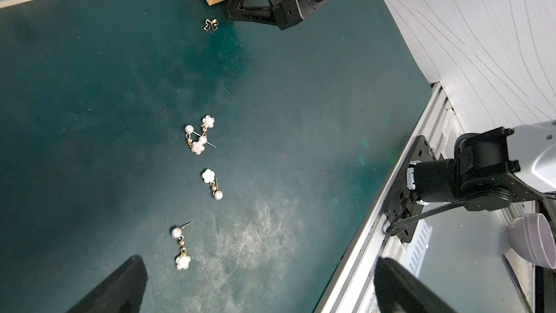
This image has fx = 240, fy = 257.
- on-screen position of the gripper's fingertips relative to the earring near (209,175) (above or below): below
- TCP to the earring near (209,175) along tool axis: 4.9 inches
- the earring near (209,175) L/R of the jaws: left
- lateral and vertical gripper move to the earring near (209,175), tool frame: 2.0 inches to the left, 1.7 inches down
